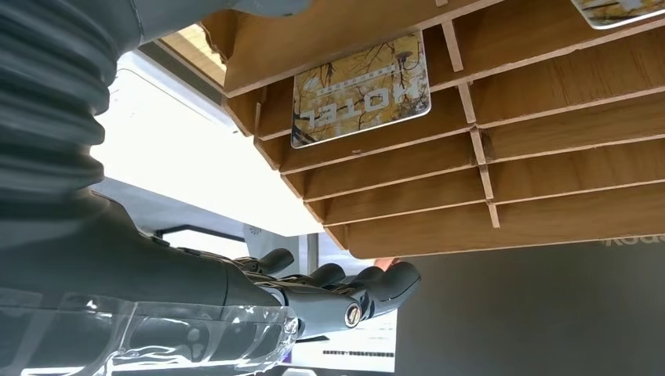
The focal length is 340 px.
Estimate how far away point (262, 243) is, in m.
1.557
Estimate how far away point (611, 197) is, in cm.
17.4
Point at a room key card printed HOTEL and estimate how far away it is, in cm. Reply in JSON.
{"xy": [361, 93], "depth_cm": 12.1}
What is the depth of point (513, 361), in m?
0.229
